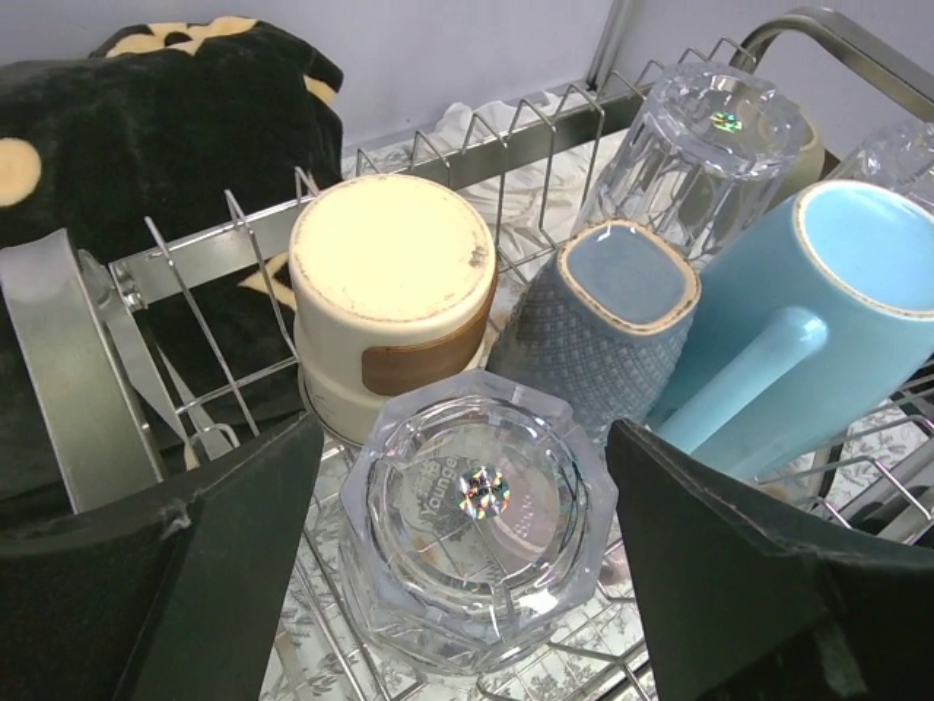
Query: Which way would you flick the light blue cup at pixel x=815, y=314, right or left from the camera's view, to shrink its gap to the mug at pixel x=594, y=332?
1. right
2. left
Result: 2. left
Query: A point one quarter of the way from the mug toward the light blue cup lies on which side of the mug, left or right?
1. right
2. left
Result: 1. right
